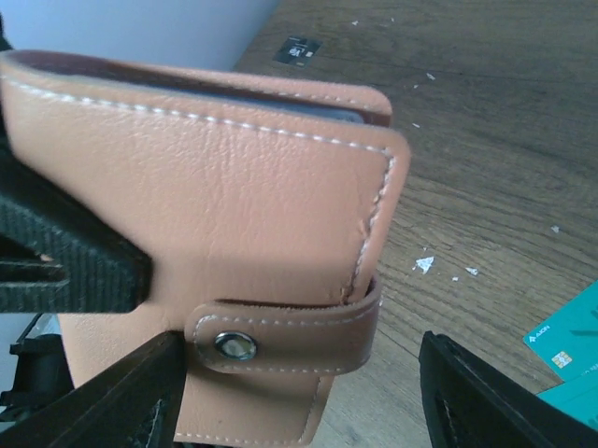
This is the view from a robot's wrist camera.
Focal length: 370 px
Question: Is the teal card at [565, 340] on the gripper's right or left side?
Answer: Right.

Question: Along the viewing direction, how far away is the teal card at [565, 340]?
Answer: Approx. 27.4 cm.

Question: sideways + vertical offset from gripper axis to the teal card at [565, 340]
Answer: 20.0 cm to the right, then 12.4 cm down.

